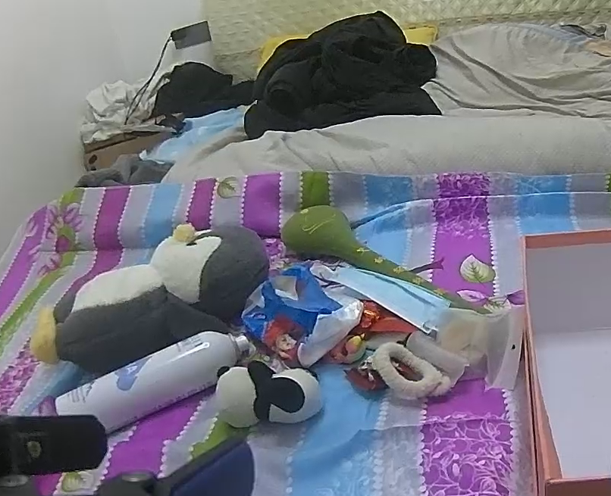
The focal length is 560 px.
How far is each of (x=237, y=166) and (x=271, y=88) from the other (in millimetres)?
370

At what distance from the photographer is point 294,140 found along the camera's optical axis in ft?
3.31

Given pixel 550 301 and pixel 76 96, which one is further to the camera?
pixel 76 96

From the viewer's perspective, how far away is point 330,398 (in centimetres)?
54.3

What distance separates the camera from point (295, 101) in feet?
4.09

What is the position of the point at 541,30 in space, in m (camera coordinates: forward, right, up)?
(1.191, 0.532, 0.536)

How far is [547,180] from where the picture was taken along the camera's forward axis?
770 millimetres

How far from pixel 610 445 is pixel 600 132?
569 mm

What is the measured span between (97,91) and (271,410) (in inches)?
72.81

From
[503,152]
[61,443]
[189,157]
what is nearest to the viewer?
[61,443]

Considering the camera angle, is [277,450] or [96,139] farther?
[96,139]

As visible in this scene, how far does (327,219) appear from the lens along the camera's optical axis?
825 millimetres

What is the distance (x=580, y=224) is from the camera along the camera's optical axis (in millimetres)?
714

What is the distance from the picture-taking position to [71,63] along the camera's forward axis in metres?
1.93

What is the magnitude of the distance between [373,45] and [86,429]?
1206 millimetres

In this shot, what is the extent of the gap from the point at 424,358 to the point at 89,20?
206.9 centimetres

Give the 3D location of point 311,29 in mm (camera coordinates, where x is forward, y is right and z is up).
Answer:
(2025, -10, 825)

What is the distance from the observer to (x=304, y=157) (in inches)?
37.01

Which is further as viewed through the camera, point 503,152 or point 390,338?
point 503,152

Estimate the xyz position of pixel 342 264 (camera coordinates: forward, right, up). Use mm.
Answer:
(761, 50, -22)

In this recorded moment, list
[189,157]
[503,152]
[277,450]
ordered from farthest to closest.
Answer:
[189,157] > [503,152] > [277,450]

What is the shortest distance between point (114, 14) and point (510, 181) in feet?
6.70

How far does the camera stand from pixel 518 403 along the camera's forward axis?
0.46 meters
